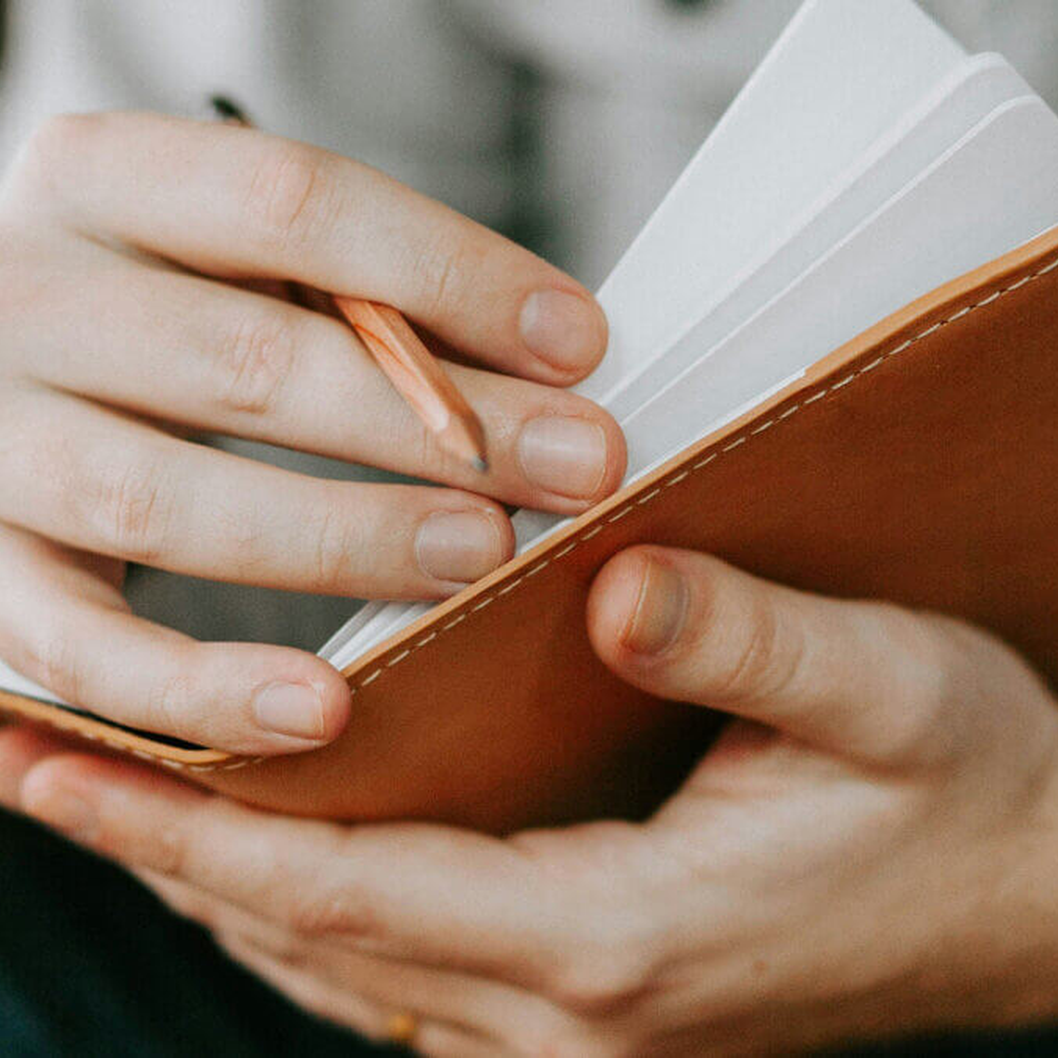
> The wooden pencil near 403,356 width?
Something like 0.7 centimetres.
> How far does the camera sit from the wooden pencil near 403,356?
18.9 centimetres.
